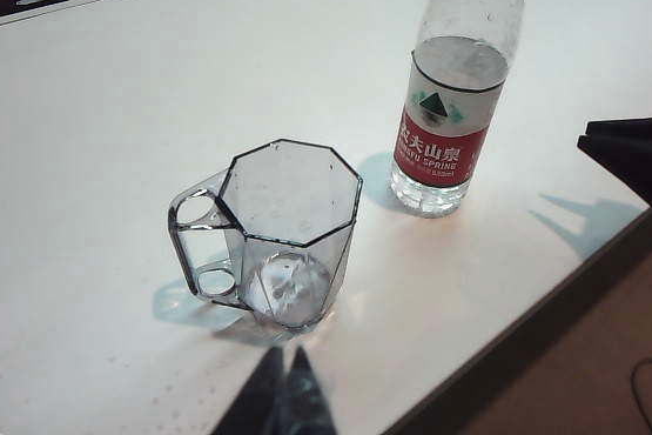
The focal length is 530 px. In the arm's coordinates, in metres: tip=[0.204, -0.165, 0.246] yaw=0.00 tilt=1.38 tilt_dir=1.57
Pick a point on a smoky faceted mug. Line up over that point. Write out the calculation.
Smoky faceted mug: at (286, 199)
Going straight down, the gripper lands: below the image
Offset right in the image ~ -0.020 m
Offset up in the image ~ 0.191 m
Image right, in the arm's axes = (cos(yaw), sin(yaw)) = (cos(0.00), sin(0.00)) = (1.000, 0.000)
Image up, in the arm's axes = (-sin(yaw), cos(yaw)) = (0.000, 1.000)
Move = offset right * image right + offset up * image up = -0.020 * (1.000, 0.000) + 0.191 * (0.000, 1.000) = (-0.020, 0.191) m
New position = tip + move = (0.204, -0.165) + (-0.020, 0.191) = (0.184, 0.026) m
Distance to move = sqrt((-0.020)**2 + 0.191**2) = 0.192 m
Lined up before moving (within 0.02 m)? 0.192 >= 0.02, so no
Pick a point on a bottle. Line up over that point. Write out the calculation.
Bottle: at (468, 35)
Going straight down, the gripper lands: below the image
Offset right in the image ~ 0.085 m
Offset up in the image ~ 0.244 m
Image right, in the arm's axes = (cos(yaw), sin(yaw)) = (cos(0.00), sin(0.00)) = (1.000, 0.000)
Image up, in the arm's axes = (-sin(yaw), cos(yaw)) = (0.000, 1.000)
Move = offset right * image right + offset up * image up = 0.085 * (1.000, 0.000) + 0.244 * (0.000, 1.000) = (0.085, 0.244) m
New position = tip + move = (0.204, -0.165) + (0.085, 0.244) = (0.289, 0.079) m
Distance to move = sqrt(0.085**2 + 0.244**2) = 0.258 m
Lined up before moving (within 0.02 m)? 0.258 >= 0.02, so no
